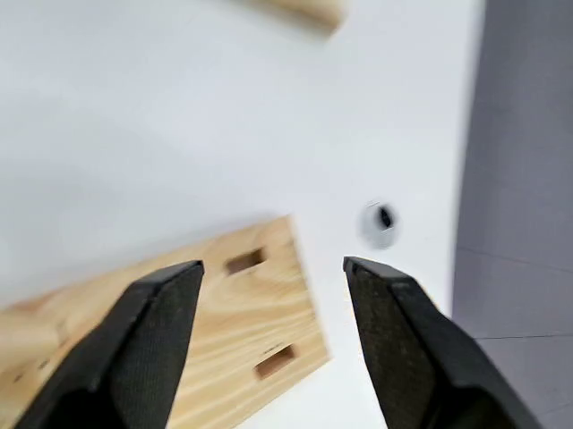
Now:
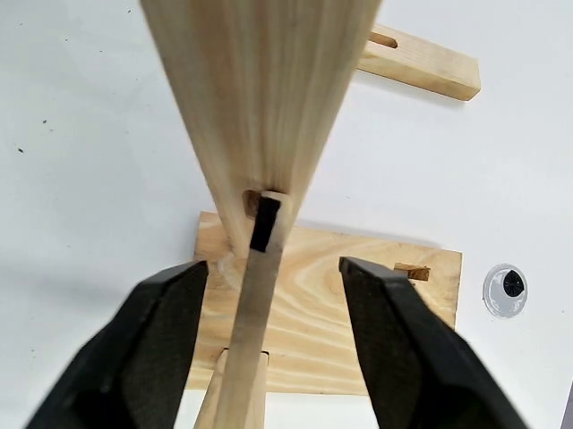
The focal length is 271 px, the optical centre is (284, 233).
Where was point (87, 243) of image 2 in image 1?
out of view
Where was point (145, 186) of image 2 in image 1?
out of view
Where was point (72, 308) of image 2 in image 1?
out of view
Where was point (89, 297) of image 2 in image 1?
out of view
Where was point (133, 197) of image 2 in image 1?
out of view
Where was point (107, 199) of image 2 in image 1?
out of view
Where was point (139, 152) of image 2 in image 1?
out of view
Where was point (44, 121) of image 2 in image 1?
out of view
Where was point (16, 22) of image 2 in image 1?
out of view
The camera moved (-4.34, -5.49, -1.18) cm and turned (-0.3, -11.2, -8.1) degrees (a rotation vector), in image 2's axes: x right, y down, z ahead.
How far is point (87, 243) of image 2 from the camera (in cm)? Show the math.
In image 1: out of view, so can't triangulate
Estimated depth ≈ 18.6 cm
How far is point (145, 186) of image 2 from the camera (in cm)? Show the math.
In image 1: out of view, so can't triangulate
Estimated depth ≈ 19.4 cm
